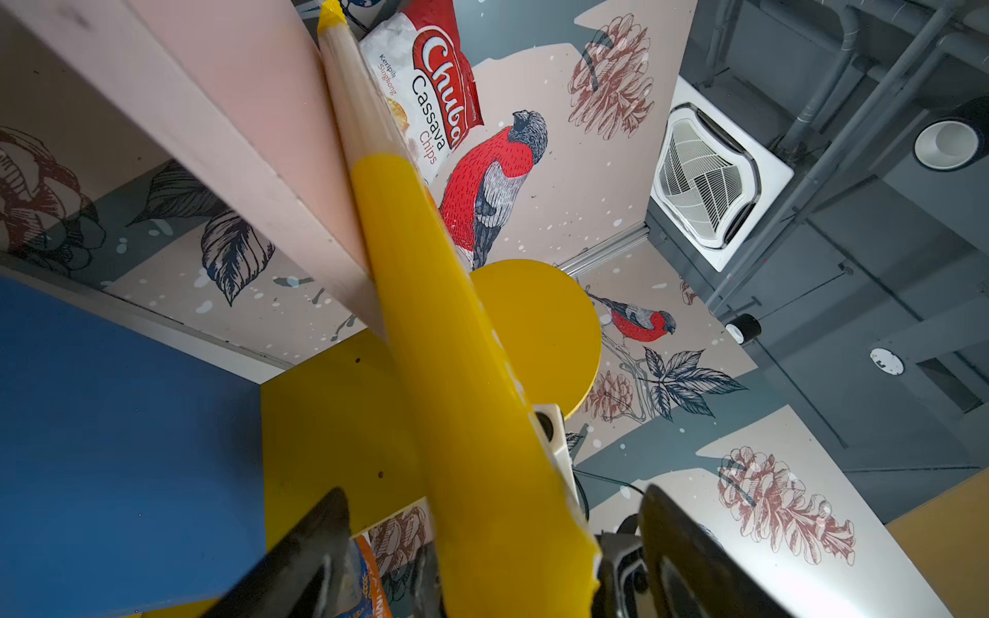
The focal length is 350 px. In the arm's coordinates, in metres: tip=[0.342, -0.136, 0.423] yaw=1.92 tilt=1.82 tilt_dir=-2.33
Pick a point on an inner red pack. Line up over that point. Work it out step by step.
Inner red pack: at (417, 63)
Spot straight below the gripper: below the image
Gap right in the image: about -0.297 m
Gap up in the image: about 0.252 m
Image right, in the arm's axes = (cos(yaw), sin(yaw)) = (cos(1.92), sin(1.92)) = (-0.342, 0.940)
Image up, in the arm's axes = (-sin(yaw), cos(yaw)) = (-0.940, -0.342)
Move = gap right * image right + gap up * image up = -0.297 * (-0.342, 0.940) + 0.252 * (-0.940, -0.342) = (-0.135, -0.365) m
New position = tip + move = (0.342, -0.136) + (-0.135, -0.365) = (0.207, -0.501) m
Distance to move = sqrt((-0.135)^2 + (-0.365)^2) = 0.389 m
Already lined up (within 0.02 m)? 0.389 >= 0.02, so no
